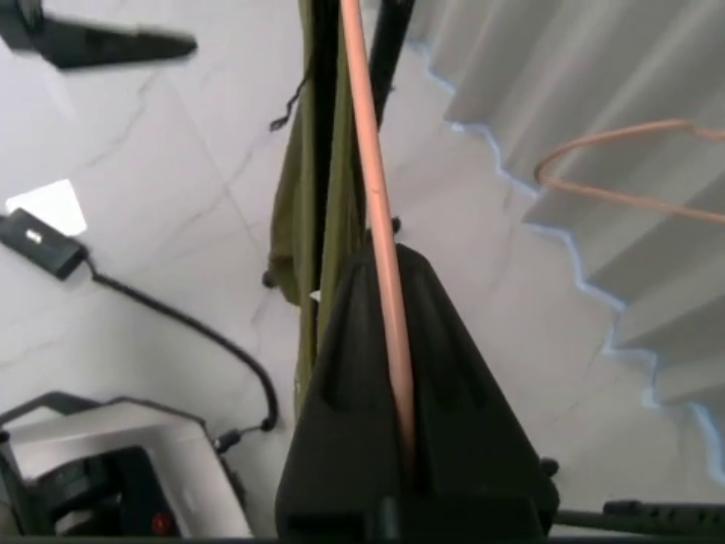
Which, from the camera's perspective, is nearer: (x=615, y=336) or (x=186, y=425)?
(x=186, y=425)

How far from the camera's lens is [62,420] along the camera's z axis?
816 millimetres

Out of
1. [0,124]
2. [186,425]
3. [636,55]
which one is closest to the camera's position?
[186,425]

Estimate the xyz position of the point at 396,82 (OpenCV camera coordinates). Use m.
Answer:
(0.110, -0.627, 1.615)

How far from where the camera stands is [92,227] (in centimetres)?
122.2

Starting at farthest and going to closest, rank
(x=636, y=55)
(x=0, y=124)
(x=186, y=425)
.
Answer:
(x=0, y=124), (x=636, y=55), (x=186, y=425)

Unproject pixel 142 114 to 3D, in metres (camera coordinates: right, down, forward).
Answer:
(-0.646, -0.463, 1.397)

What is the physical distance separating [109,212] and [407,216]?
2.646 ft

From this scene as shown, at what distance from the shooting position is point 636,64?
3.501 feet

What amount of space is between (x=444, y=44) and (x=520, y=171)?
47.7cm

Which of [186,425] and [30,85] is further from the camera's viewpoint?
[30,85]

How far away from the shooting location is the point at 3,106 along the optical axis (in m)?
1.31

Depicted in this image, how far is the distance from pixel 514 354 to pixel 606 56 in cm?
73.3

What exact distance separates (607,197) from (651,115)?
0.810 feet

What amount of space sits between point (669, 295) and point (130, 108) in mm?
1518

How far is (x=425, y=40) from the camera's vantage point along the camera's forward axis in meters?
1.67

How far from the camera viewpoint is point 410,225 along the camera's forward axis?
4.572 ft

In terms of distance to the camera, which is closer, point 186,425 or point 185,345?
point 186,425

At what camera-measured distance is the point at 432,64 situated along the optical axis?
163.6 centimetres

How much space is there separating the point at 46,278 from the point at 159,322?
0.29 m

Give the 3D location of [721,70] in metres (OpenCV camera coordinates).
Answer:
(0.670, -0.377, 0.928)

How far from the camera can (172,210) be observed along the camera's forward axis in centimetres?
129.2

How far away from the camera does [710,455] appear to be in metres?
1.23
